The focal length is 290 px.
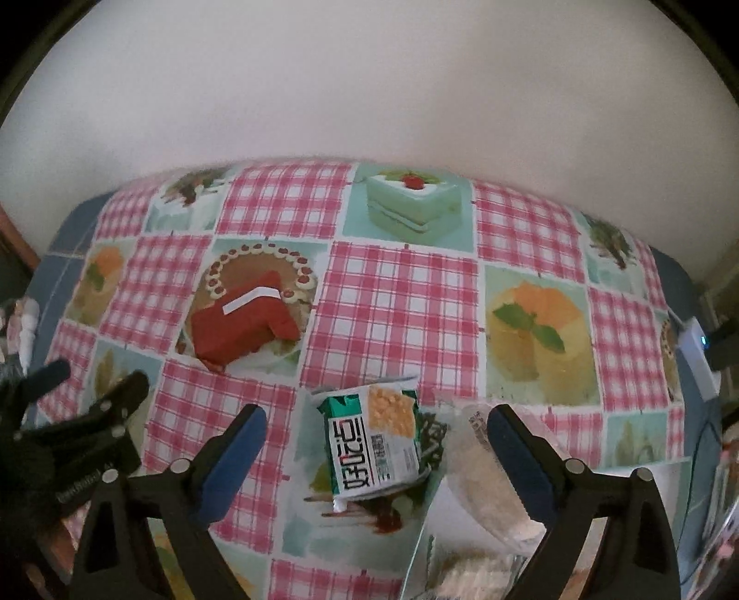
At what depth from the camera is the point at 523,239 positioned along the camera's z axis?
0.233m

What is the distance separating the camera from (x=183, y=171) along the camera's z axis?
280 mm

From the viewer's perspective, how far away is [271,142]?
0.866 feet

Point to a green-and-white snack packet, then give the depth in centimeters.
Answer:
(373, 446), 14.7 centimeters

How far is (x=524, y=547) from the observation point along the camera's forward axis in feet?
0.395

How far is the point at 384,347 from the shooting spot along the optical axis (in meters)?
0.200

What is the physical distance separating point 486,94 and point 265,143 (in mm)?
247

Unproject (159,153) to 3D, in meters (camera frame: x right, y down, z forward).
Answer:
(-0.311, -0.249, 0.266)

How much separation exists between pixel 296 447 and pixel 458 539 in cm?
12.1

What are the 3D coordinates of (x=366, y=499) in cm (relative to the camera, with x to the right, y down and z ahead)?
(-0.5, 11.1, 15.6)

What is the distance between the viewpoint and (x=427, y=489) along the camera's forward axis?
0.151 metres

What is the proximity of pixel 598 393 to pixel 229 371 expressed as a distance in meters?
0.300

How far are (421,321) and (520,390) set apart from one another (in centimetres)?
9.1

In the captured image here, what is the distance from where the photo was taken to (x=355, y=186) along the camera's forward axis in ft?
0.796

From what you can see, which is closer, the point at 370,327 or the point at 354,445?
the point at 354,445

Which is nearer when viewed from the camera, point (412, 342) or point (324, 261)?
point (412, 342)

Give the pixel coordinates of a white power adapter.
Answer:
(693, 356)

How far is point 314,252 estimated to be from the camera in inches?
9.01

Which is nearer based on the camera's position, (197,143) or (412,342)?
(412,342)
